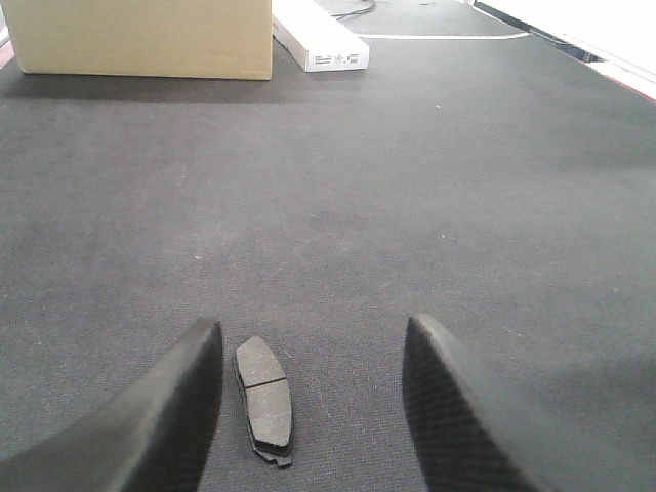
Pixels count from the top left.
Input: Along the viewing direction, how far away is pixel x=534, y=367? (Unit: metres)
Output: approx. 0.430 metres
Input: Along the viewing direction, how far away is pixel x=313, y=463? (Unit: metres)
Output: approx. 0.349 metres
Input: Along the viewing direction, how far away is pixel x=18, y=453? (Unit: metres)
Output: approx. 0.341 metres
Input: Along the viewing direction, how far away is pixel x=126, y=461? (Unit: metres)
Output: approx. 0.064 metres
